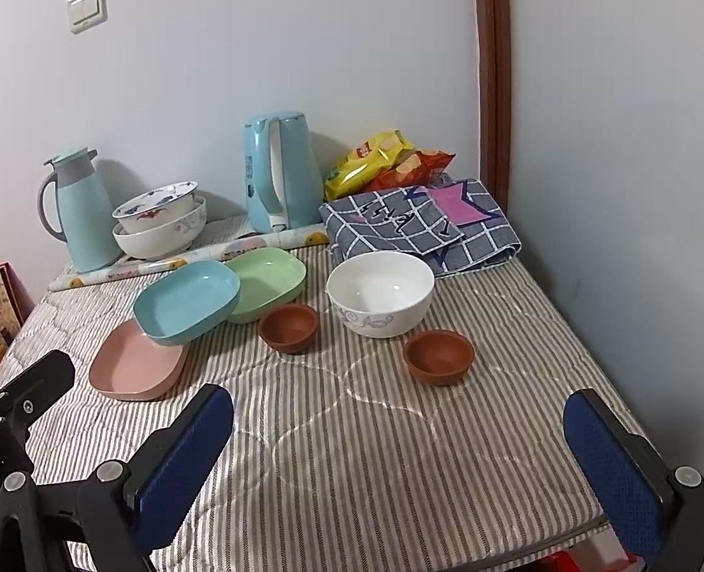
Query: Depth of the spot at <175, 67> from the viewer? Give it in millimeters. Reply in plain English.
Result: The spot at <175, 67> appears at a camera distance of 619 mm.
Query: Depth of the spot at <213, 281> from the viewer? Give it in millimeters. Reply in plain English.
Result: The spot at <213, 281> appears at a camera distance of 504 mm.
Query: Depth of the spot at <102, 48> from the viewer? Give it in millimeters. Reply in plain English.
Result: The spot at <102, 48> appears at a camera distance of 565 mm.
